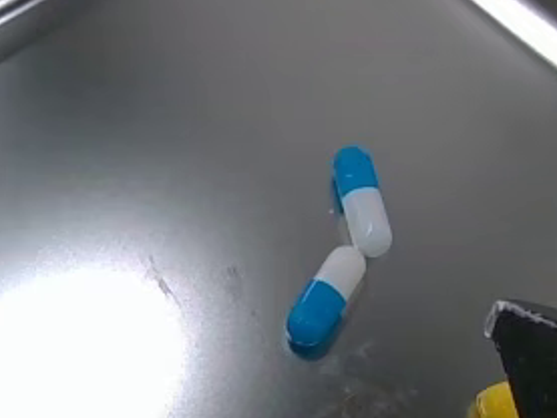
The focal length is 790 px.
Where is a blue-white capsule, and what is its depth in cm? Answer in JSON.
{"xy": [354, 169], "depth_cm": 15.5}
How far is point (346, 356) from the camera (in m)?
0.145
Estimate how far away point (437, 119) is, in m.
0.168
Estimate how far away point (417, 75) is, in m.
0.175
